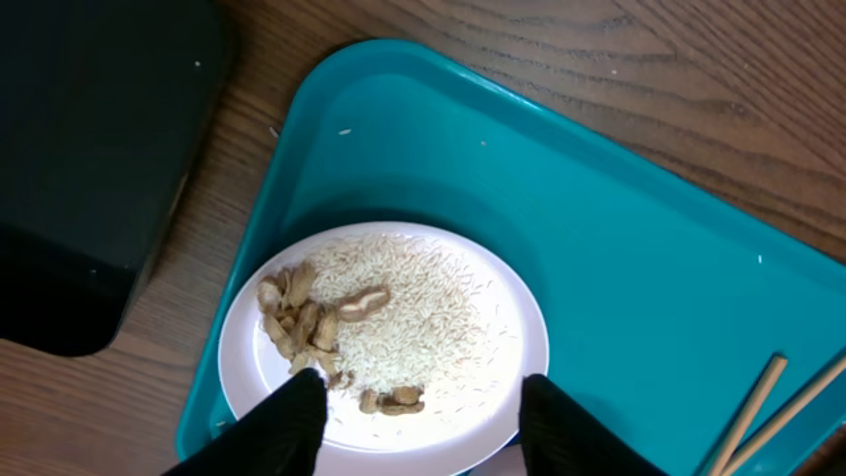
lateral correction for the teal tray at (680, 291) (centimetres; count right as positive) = 15.7
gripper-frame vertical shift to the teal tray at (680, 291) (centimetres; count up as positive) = -7.1
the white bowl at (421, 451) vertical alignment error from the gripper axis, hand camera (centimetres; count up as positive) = -18.0
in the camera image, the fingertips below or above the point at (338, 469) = above
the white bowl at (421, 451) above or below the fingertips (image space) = below
